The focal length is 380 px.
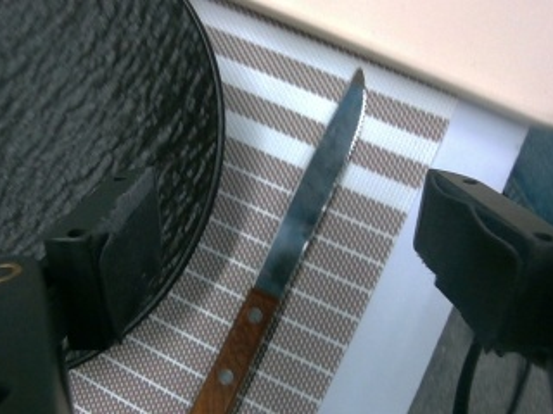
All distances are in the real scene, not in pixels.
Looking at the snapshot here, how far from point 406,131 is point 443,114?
1.7 cm

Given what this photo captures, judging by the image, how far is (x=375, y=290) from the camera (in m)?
0.162

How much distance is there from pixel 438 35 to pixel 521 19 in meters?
0.035

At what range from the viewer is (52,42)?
17.2 cm

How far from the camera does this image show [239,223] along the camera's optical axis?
0.168 metres

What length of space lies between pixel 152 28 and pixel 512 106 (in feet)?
0.507

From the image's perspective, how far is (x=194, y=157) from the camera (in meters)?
0.154

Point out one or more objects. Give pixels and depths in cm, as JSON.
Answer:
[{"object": "knife", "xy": [289, 250], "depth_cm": 16.1}, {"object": "striped mat", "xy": [381, 137], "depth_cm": 16.8}]

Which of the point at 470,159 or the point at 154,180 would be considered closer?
the point at 154,180

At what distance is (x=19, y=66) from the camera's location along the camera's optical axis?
0.173 meters

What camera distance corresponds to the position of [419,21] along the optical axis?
0.548ft

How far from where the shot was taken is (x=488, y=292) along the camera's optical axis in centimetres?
8.0

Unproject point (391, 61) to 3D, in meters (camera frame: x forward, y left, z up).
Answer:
(0.166, -0.050, 0.064)

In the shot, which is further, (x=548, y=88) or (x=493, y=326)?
(x=548, y=88)

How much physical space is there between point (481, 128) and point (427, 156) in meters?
0.026

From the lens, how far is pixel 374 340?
0.526ft

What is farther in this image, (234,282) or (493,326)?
(234,282)

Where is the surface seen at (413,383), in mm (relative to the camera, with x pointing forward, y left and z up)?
(159, -58, -75)
